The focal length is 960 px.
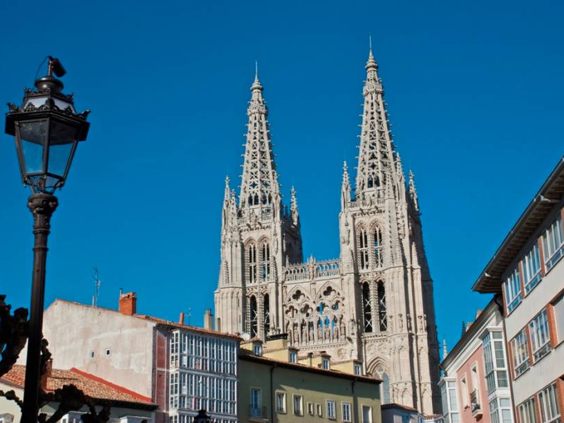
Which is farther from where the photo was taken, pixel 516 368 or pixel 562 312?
pixel 516 368

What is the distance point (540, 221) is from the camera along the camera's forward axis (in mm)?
28006

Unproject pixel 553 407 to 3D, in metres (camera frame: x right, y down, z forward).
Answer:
(7.64, 5.50, 27.12)

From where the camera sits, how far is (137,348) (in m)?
47.1

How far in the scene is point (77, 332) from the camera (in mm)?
50095

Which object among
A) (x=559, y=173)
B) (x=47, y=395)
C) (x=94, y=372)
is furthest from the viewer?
(x=94, y=372)

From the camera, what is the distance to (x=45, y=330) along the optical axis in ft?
169

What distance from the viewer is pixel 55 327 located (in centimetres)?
5150

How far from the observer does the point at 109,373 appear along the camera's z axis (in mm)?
47538

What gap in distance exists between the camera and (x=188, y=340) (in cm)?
4783

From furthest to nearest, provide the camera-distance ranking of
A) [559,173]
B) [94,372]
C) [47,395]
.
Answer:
1. [94,372]
2. [559,173]
3. [47,395]

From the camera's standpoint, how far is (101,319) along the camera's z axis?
4922 cm

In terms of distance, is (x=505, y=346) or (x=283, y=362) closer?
(x=505, y=346)

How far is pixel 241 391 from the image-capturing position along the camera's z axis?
49994mm

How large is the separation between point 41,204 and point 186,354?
3904 cm

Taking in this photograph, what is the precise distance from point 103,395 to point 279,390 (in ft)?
40.2

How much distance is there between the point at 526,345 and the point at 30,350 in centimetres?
2346

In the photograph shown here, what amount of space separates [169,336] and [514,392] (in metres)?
20.5

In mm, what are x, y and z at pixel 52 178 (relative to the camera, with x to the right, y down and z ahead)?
(-2176, -312, 9158)

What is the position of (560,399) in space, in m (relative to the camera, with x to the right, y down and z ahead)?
(7.61, 5.12, 26.37)

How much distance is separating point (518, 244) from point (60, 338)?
94.5ft

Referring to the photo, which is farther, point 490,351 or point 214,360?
point 214,360

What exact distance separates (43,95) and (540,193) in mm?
19108
